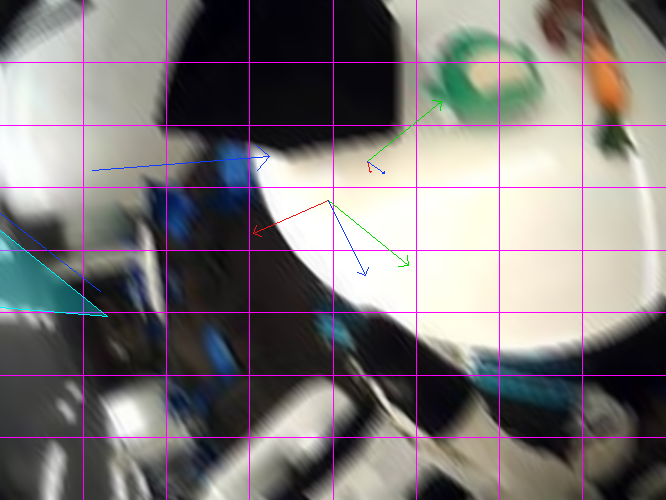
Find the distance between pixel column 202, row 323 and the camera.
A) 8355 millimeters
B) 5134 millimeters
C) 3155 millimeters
C
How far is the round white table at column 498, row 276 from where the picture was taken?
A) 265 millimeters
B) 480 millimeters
A
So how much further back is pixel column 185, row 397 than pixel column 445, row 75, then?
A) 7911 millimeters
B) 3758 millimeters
B
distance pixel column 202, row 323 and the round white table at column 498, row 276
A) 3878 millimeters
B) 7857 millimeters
A
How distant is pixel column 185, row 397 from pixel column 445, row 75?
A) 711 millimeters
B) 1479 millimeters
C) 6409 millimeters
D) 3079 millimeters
C
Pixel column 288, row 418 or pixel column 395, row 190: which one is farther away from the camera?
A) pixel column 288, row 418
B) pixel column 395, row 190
B
